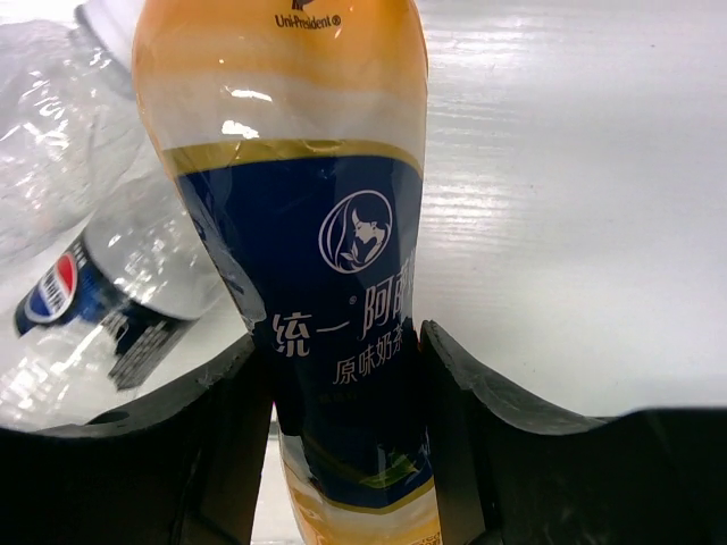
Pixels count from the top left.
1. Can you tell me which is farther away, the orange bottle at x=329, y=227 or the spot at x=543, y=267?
the spot at x=543, y=267
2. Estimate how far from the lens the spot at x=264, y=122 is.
7.8 centimetres
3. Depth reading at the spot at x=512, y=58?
18.5 centimetres
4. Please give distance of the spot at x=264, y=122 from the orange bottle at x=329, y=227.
2.3 centimetres
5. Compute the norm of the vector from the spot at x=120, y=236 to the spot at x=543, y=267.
18.8 centimetres
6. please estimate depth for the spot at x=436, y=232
21.2 centimetres
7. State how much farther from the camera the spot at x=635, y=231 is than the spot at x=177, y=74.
14.3 centimetres
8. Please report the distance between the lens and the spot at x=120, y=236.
16.0 centimetres
